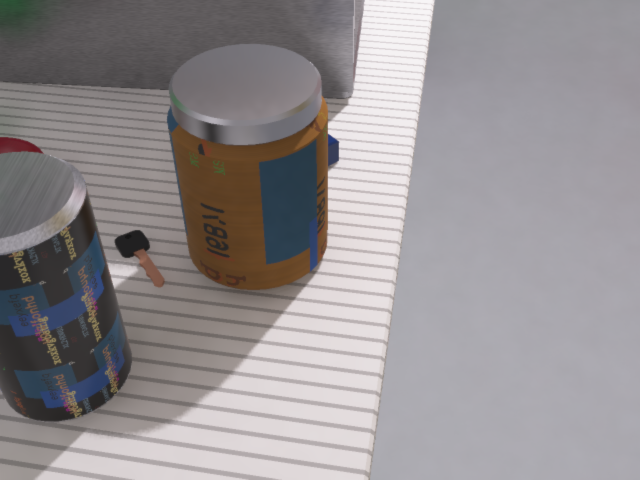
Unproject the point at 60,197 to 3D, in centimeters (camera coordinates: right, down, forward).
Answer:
(-10.7, -1.8, 31.3)

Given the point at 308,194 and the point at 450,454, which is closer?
the point at 308,194

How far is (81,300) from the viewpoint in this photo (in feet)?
1.091

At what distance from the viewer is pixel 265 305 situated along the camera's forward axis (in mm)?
433

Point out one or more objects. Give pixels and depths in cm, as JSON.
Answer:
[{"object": "laptop", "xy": [169, 38], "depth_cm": 55.7}, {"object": "key", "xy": [138, 249], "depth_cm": 46.2}]

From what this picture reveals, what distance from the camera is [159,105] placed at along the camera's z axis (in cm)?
58.6

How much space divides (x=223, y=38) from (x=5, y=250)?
11.90 inches

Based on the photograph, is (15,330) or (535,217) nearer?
(15,330)

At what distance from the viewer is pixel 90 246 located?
32.8cm

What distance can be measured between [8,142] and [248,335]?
0.238m

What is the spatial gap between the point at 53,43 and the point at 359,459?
39.6 centimetres

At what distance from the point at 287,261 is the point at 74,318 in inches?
5.11

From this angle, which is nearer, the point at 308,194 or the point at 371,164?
the point at 308,194

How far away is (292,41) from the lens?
0.548m

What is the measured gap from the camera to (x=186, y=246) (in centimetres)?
46.9

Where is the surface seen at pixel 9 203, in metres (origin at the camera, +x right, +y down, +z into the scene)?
(-0.127, -0.015, 0.310)

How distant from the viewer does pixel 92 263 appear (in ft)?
1.090

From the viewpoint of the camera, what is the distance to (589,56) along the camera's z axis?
2.100 m
